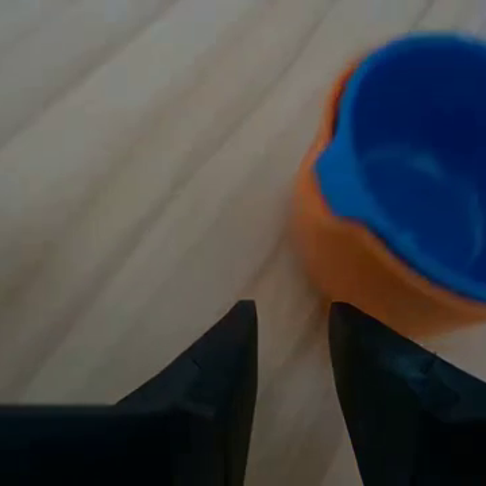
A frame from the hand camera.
How far must I translate sideways so my jaws align with the blue cup @ 473,189?
Options: right: 6 cm | left: 6 cm
Answer: right: 6 cm
What forward advance puts the fingertips level with the blue cup @ 473,189?
Options: 7 cm | 5 cm
Answer: 5 cm
From the wrist camera view, how far is the orange cup @ 365,263 from the fingertips?
Options: 1 cm | 2 cm
Answer: 2 cm
